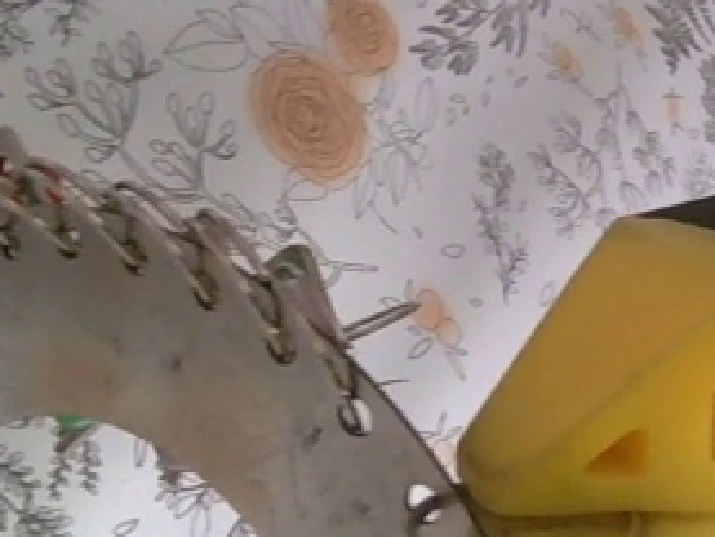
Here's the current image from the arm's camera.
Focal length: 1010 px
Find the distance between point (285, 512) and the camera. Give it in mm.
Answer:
109 mm.
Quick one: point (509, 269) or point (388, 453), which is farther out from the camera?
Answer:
Point (509, 269).
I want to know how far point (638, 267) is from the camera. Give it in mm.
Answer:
107 mm.
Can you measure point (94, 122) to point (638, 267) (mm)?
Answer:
171 mm.
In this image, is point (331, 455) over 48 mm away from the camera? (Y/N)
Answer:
Y.
